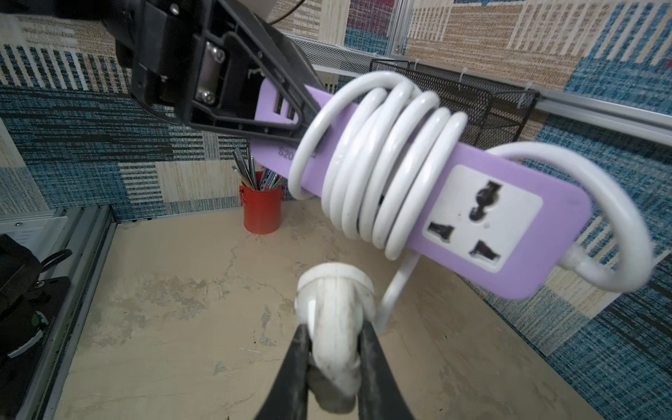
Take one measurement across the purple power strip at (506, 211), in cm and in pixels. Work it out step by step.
True size ≈ 5.2 cm
Edge pixels: (472, 281), (528, 168)
Size in the image = √((528 − 472)² + (281 − 168)²) = 126 px
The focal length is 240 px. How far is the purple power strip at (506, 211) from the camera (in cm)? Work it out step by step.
Depth = focal length × true size ÷ size in the image = 240 × 5.2 ÷ 126 = 9.9 cm
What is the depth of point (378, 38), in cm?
65.8
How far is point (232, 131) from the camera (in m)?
0.140
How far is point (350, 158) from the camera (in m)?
0.106
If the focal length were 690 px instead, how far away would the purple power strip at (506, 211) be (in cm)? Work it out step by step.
Depth = focal length × true size ÷ size in the image = 690 × 5.2 ÷ 126 = 28.5 cm
